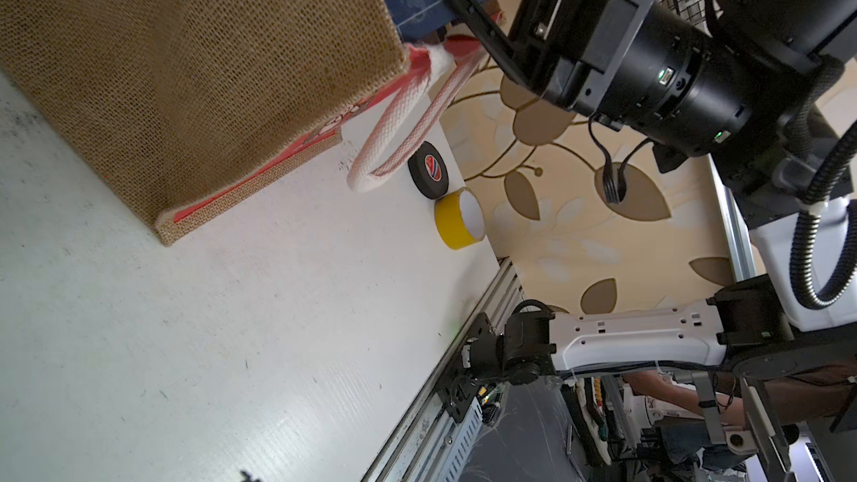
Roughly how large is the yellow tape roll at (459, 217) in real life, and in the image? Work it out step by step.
Real size ≈ 8.6 cm
Edge pixels: (436, 228), (481, 210)
Size in the image = √((481 − 436)² + (228 − 210)²) = 48 px
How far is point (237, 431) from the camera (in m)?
0.29
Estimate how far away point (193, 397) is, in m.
0.27
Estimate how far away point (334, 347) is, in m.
0.39
